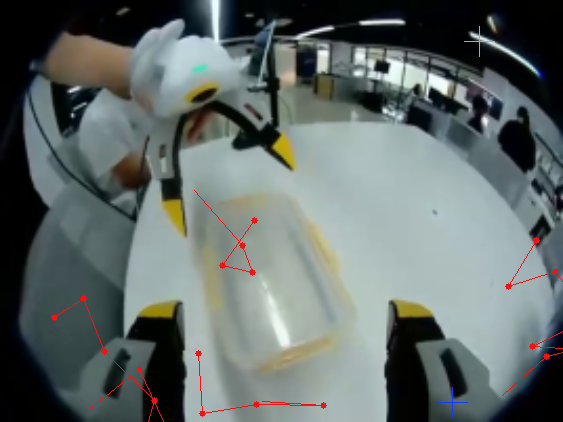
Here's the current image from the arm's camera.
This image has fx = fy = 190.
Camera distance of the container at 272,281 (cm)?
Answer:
About 22.7 cm
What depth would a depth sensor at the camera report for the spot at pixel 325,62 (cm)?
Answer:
About 380.5 cm
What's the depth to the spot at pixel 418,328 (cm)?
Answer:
About 6.2 cm
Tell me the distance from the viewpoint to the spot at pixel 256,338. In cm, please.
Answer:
About 17.6 cm
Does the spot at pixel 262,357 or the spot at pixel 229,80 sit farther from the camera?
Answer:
The spot at pixel 262,357
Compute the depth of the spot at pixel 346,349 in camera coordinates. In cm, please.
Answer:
About 16.2 cm
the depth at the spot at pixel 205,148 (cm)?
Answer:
About 50.6 cm
